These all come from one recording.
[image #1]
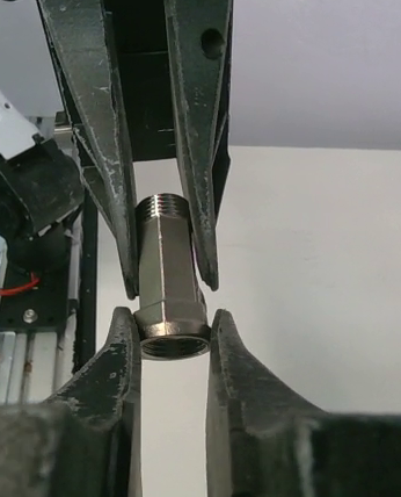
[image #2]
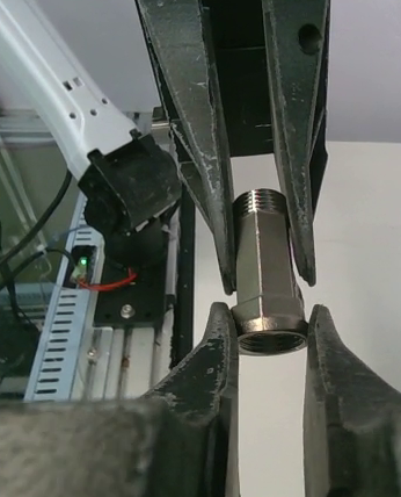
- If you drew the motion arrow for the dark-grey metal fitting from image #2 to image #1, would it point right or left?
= left
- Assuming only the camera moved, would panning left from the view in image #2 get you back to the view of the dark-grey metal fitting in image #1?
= no
